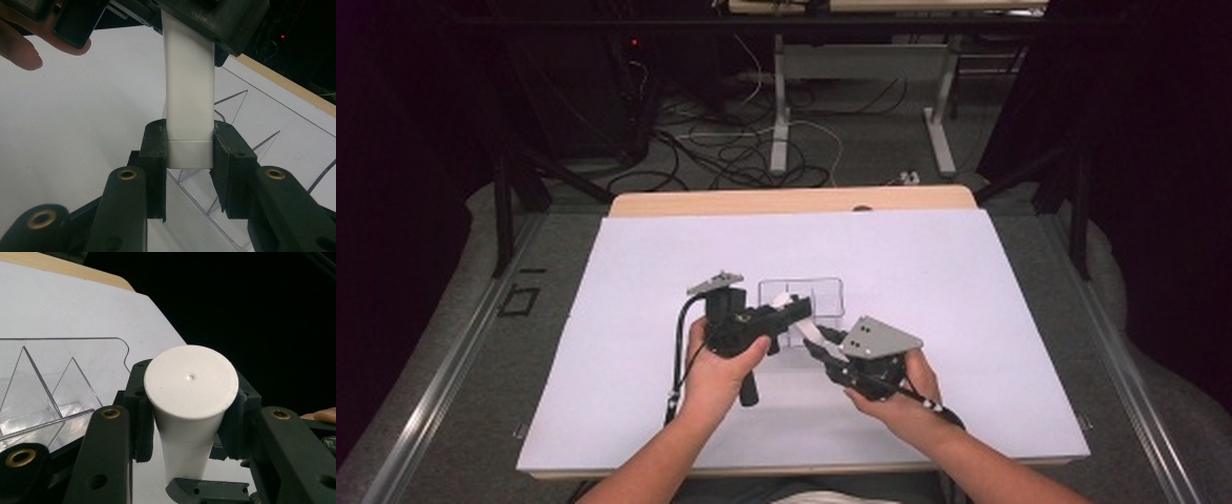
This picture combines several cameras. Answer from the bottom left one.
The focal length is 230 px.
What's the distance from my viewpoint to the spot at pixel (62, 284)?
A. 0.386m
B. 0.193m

A. 0.386m

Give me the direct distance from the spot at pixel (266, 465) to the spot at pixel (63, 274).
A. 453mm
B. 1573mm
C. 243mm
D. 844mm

A. 453mm

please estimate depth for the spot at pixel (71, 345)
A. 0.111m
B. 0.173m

B. 0.173m

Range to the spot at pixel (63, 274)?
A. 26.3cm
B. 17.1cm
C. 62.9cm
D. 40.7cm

D. 40.7cm

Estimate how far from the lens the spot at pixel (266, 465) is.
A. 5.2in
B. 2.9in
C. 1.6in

B. 2.9in

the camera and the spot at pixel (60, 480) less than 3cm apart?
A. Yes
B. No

B. No

